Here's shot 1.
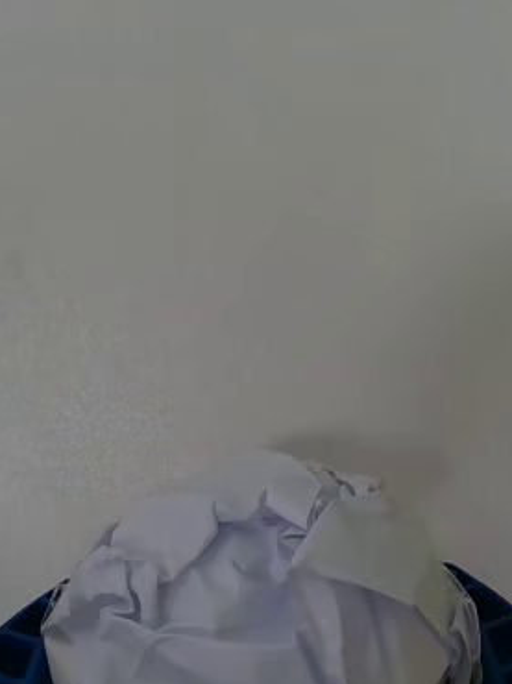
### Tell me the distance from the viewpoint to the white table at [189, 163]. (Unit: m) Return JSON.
{"value_m": 0.165}

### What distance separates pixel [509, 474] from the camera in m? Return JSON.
{"value_m": 0.157}

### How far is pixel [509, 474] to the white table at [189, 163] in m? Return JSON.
{"value_m": 0.098}

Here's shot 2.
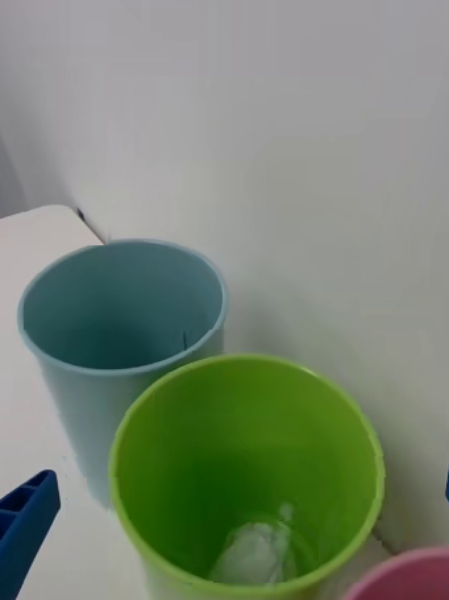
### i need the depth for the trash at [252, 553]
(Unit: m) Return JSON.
{"value_m": 0.441}

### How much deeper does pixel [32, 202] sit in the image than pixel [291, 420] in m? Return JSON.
{"value_m": 0.872}

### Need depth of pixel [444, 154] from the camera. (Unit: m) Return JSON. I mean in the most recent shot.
{"value_m": 0.302}

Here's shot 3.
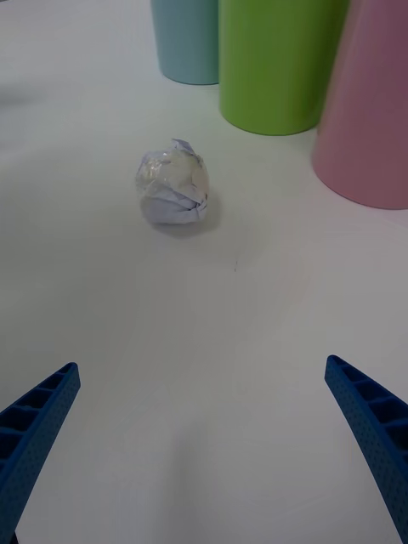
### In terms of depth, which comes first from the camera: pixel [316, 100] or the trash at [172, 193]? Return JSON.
{"value": "trash at [172, 193]"}

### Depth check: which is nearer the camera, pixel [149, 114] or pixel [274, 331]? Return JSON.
{"value": "pixel [274, 331]"}

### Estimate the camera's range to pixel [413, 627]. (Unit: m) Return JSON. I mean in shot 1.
{"value_m": 0.094}

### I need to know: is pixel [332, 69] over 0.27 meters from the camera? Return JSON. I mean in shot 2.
{"value": true}

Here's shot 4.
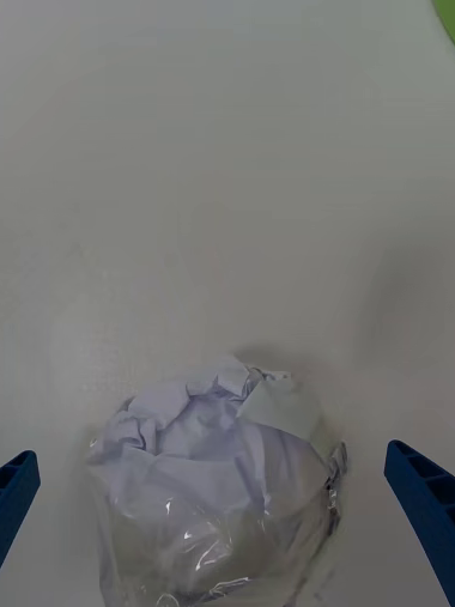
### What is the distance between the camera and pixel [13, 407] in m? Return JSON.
{"value_m": 0.166}

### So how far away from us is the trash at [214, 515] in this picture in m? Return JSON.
{"value_m": 0.097}

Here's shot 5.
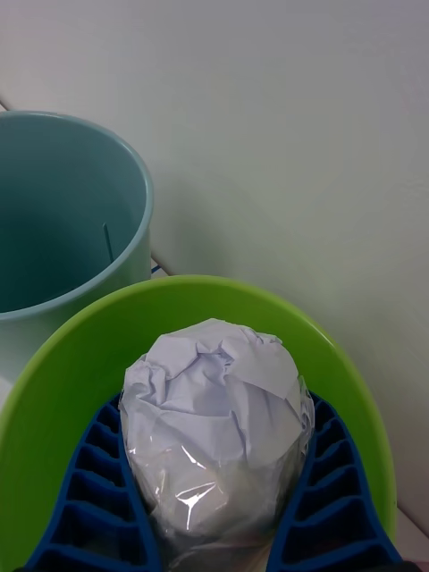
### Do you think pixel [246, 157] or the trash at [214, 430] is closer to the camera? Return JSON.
{"value": "trash at [214, 430]"}

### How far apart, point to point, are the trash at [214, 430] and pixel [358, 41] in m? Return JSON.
{"value_m": 0.181}

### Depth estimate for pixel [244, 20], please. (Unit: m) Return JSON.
{"value_m": 0.199}

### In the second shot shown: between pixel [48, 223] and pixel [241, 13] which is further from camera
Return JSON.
{"value": "pixel [48, 223]"}

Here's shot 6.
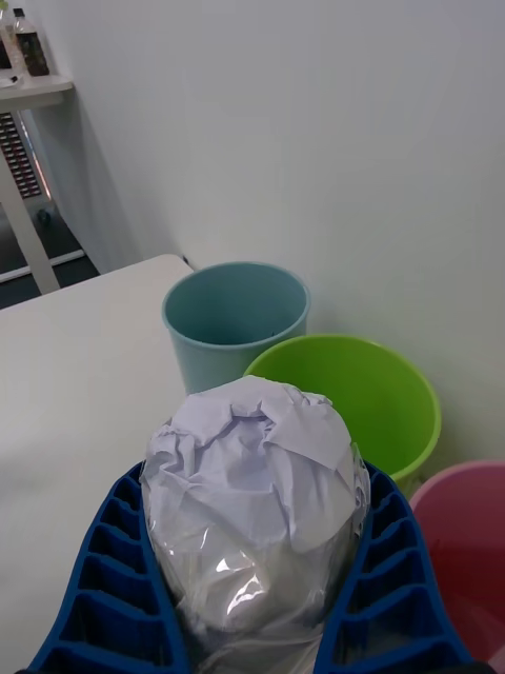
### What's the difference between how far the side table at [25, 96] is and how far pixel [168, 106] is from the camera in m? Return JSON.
{"value_m": 0.609}

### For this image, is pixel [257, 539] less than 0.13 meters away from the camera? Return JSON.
{"value": true}

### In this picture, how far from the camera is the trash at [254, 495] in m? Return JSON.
{"value_m": 0.091}

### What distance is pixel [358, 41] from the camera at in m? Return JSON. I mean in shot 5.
{"value_m": 0.162}

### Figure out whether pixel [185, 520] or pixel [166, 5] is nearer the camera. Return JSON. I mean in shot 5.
{"value": "pixel [185, 520]"}

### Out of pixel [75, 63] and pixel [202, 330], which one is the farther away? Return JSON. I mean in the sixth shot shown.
{"value": "pixel [75, 63]"}

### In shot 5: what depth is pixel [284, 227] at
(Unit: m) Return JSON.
{"value_m": 0.264}

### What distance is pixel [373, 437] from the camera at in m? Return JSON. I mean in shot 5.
{"value_m": 0.158}

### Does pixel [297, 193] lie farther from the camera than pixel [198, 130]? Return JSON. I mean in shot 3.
{"value": false}

